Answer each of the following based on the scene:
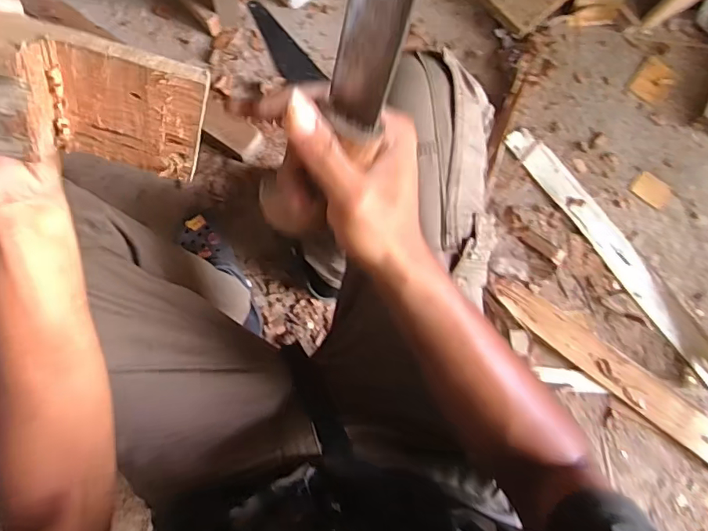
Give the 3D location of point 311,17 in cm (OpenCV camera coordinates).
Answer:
(-9.0, -52.2, 95.0)

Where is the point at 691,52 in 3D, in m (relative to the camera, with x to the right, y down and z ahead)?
(0.663, -0.428, 0.970)

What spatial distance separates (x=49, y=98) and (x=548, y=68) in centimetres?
97.6

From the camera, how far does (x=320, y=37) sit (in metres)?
0.946

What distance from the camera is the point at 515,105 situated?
0.933 meters

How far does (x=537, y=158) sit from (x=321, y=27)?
507 millimetres

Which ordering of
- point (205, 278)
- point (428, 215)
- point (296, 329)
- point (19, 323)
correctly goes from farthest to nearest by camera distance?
1. point (296, 329)
2. point (205, 278)
3. point (428, 215)
4. point (19, 323)

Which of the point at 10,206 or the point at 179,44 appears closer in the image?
the point at 10,206

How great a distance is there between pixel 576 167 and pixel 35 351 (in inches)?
37.08

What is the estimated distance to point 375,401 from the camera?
1.573 feet

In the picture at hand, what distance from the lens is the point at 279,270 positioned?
0.880 meters

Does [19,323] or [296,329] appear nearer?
[19,323]

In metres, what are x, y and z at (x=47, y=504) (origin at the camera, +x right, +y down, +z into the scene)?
(-0.212, 0.162, 0.333)

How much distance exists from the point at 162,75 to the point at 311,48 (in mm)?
824

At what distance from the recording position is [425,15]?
967mm

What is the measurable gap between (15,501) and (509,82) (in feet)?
3.274

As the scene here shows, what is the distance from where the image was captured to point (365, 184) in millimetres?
254

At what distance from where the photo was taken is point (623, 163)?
3.154ft

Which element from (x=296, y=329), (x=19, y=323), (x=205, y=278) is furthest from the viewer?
(x=296, y=329)

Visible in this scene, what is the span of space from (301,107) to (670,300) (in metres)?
0.910

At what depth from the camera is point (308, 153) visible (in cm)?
23.8

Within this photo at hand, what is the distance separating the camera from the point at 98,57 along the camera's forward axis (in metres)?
0.199
